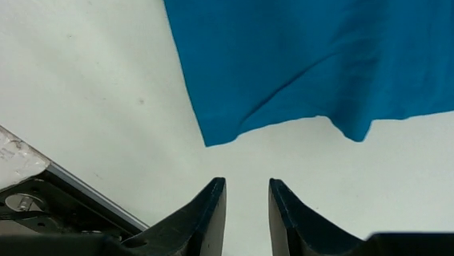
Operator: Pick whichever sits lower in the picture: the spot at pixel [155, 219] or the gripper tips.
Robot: In the picture, the spot at pixel [155, 219] appears lower than the gripper tips.
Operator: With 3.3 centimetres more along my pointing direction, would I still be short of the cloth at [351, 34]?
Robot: Yes
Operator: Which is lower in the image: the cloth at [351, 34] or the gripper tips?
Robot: In the image, the gripper tips appear lower than the cloth at [351, 34].
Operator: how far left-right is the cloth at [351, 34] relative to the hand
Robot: For the cloth at [351, 34]: 6.0 centimetres right.
